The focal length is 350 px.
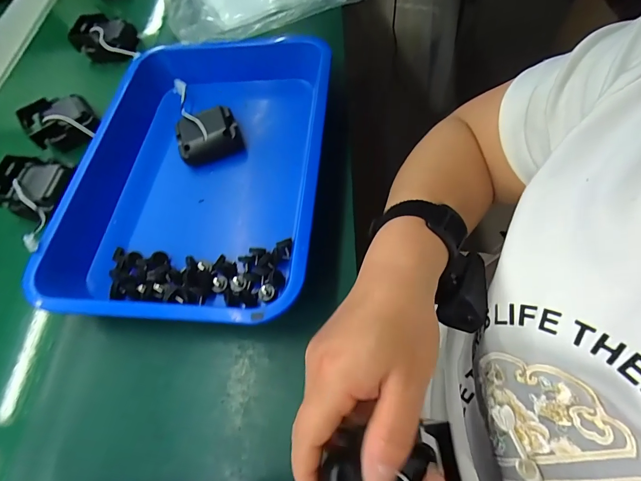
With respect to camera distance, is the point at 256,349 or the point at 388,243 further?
the point at 256,349

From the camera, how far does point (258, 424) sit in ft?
0.932

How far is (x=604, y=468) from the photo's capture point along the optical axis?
17.9 centimetres

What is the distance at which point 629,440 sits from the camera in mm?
173

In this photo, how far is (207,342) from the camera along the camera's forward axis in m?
0.329

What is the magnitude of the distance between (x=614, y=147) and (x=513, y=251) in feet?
0.253

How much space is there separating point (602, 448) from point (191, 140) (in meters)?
0.424

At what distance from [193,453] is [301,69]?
1.459ft

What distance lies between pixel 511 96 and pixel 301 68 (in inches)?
11.38

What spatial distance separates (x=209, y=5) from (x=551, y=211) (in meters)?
0.608

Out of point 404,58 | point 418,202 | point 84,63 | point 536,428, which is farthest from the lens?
point 404,58

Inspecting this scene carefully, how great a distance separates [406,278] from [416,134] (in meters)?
1.082

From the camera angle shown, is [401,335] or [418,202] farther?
[418,202]

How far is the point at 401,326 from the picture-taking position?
18.7 centimetres

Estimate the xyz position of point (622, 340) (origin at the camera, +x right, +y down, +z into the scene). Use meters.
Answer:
(0.155, 0.051, 0.181)

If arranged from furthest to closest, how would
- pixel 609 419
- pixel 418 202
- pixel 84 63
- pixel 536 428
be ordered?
1. pixel 84 63
2. pixel 418 202
3. pixel 536 428
4. pixel 609 419

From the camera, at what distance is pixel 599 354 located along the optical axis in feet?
0.619

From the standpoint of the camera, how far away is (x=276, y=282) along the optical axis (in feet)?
1.092

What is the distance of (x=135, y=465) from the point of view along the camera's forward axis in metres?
0.292

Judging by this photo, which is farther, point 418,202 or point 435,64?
point 435,64

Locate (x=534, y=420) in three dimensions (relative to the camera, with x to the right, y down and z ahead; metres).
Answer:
(0.124, 0.105, 0.205)

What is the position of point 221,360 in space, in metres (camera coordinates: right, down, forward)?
(-0.089, 0.107, 0.318)

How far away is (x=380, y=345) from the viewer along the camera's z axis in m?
0.182
